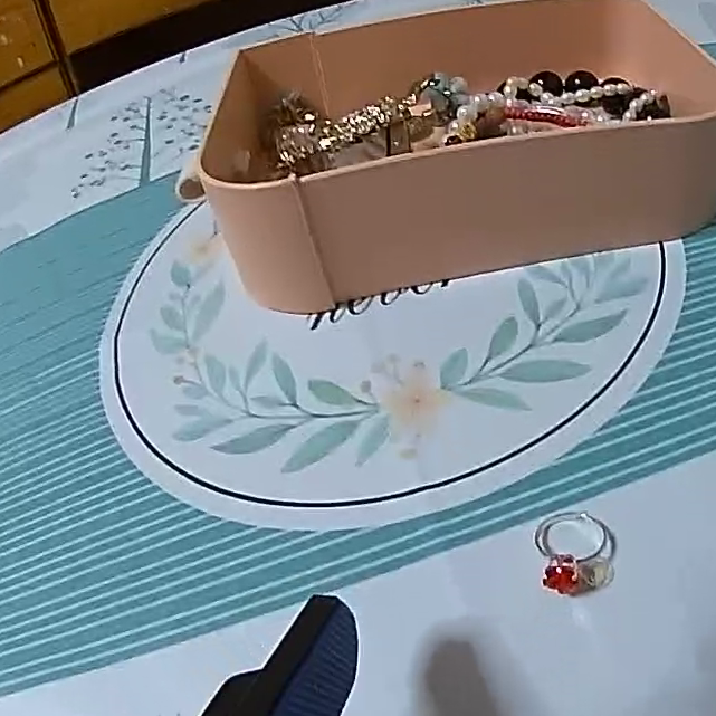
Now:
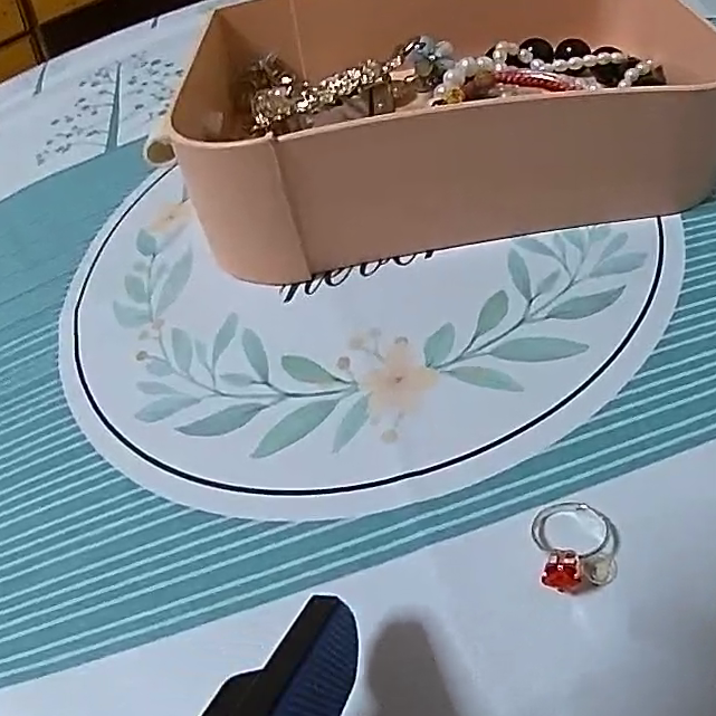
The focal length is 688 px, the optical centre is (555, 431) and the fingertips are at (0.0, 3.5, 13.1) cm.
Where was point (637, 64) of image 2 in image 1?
[641, 94]
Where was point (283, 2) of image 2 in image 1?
[304, 43]
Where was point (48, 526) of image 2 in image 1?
[91, 536]
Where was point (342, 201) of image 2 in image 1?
[363, 236]
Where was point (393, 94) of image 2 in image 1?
[410, 130]
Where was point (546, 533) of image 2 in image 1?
[549, 540]
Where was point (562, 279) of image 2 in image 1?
[569, 305]
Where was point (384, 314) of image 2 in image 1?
[402, 340]
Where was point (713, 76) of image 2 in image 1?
[710, 106]
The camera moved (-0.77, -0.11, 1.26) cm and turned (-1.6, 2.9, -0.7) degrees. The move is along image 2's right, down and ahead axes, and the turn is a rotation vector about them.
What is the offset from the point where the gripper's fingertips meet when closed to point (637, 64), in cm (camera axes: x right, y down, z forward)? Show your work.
In image 1: (641, 94)
Lens distortion: noticeable, but triangulation still works here
Corrected for the turn = (641, 94) rotated by (1.6, -2.9, 0.7) degrees = (611, 73)
Shift in x = 611 - 637 = -26 px
Pixels from centre = 611 - 555 = 56 px
Depth = (focal length * move right - pixels from centre * move ahead) / shift = (688 * (-0.77) - 56 * 1.26) / (-26) = (-529.76 - 70.56) / (-26) = -600.32 / (-26) = 23.1 cm
Right of the camera ~ 3.1 cm
Down from the camera ~ -13.8 cm
Offset = (right, down, depth) - fingertips = (3.1, -13.8, 23.1) - (0.0, 3.5, 13.1) = (3.1, -17.3, 10.0) cm
If I closed now, would that point be between the fingertips? no
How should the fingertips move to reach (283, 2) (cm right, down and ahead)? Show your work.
In image 1: (304, 43)
Lens distortion: too large to triangulate
Depth by eye ~ 22.1 cm
Right of the camera ~ -11.0 cm
Down from the camera ~ -17.2 cm
Offset = (right, down, depth) - fingertips = (-11.0, -17.2, 22.1) - (0.0, 3.5, 13.1) = (-11.0, -20.7, 9.0) cm
If I closed now, would that point be between the fingertips? no
